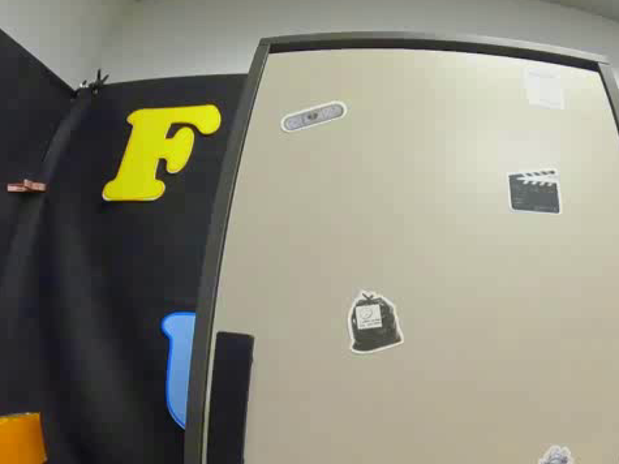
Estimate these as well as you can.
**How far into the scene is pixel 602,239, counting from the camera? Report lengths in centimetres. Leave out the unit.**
27.7

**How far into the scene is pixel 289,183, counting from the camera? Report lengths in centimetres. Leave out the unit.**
36.5

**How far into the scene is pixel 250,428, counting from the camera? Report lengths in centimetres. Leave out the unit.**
29.4

